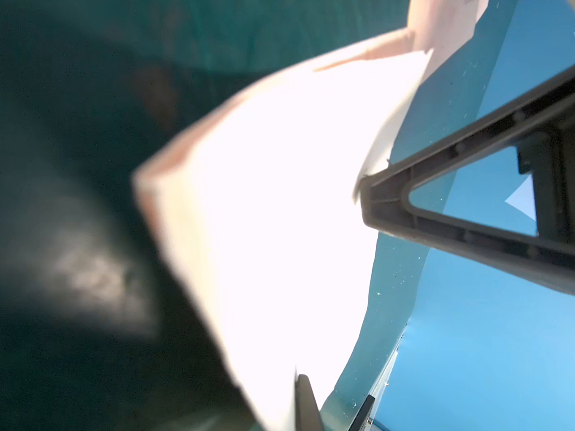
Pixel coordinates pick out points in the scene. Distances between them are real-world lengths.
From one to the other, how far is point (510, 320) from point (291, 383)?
1.590 ft

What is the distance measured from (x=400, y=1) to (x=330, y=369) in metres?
0.151

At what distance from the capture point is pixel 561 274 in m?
0.067

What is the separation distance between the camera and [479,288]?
420 mm

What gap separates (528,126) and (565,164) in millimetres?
16

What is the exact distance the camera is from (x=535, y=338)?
396mm

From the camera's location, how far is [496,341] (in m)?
0.427

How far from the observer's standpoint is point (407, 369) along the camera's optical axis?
52.4cm

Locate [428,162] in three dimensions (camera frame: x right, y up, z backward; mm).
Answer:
(44, 15, -85)

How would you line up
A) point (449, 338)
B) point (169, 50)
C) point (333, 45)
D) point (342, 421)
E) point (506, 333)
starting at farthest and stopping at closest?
point (449, 338) > point (506, 333) > point (342, 421) > point (333, 45) > point (169, 50)

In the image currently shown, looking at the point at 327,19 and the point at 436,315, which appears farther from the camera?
the point at 436,315

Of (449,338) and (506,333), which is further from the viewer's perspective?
(449,338)

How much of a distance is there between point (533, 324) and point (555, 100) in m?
0.476

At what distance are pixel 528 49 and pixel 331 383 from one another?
17.66 inches

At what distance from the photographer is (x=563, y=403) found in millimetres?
399

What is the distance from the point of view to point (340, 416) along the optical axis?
0.226 m

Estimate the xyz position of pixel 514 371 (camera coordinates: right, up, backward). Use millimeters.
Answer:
(371, -237, -423)

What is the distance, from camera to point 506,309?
1.340ft

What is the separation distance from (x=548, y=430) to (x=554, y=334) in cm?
17.2

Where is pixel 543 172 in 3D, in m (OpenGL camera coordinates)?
(0.081, 0.013, -0.084)

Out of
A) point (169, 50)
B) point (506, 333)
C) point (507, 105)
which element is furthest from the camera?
point (506, 333)

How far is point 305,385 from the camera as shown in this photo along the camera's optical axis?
3.28 inches

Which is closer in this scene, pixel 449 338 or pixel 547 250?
pixel 547 250
